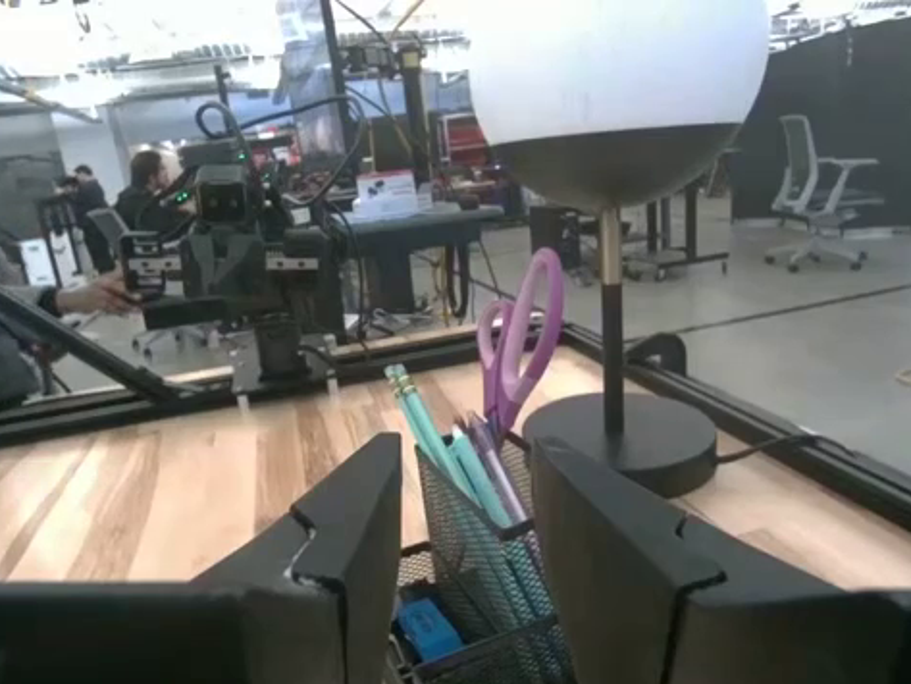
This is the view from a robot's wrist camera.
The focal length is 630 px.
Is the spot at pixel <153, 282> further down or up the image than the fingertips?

up

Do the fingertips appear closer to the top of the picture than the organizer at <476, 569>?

yes

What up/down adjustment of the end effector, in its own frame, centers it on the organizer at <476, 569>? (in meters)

0.150 m down

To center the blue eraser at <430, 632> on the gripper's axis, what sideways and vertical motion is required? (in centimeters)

0.1 cm right and 19.3 cm down

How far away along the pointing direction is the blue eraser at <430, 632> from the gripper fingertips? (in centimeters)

15.3 cm

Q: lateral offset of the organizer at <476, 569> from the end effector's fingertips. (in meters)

0.022 m right

